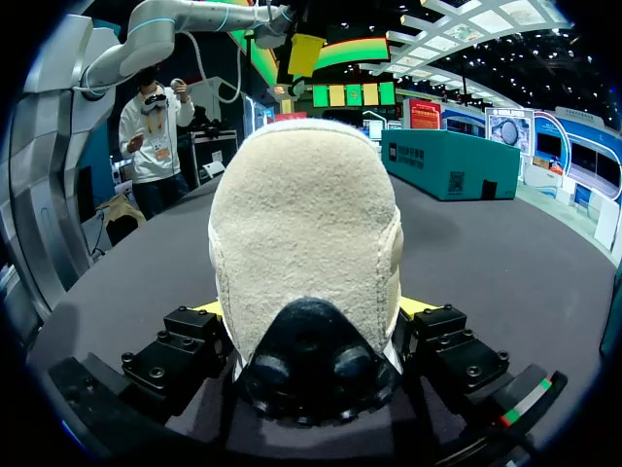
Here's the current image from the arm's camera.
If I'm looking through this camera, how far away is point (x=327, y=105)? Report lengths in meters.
5.767
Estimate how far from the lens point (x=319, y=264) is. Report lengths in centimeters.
5.3
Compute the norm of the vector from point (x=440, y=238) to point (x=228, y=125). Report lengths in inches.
104.8
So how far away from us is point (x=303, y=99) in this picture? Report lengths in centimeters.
596.0
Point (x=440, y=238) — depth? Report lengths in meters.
0.226
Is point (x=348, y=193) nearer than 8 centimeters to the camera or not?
Yes.
